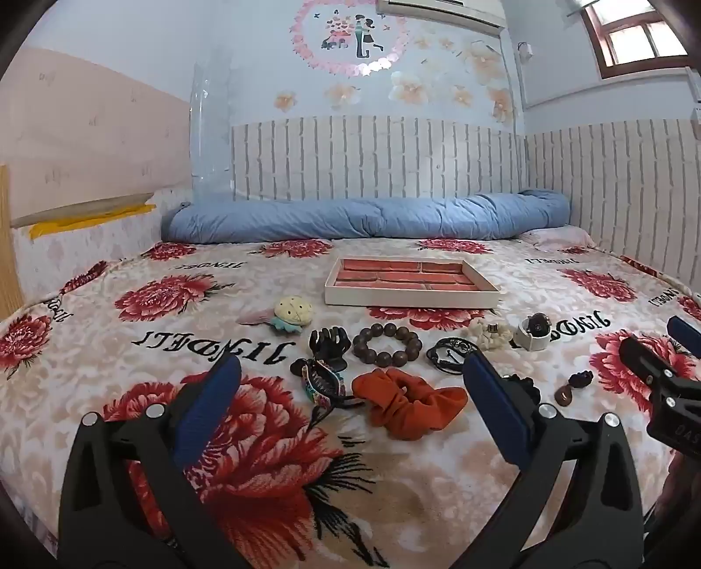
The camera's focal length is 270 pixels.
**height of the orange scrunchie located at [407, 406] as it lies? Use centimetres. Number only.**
4.4

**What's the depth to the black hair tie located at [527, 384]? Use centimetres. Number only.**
22.8

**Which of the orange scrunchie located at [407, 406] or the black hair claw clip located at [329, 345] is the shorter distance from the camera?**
orange scrunchie

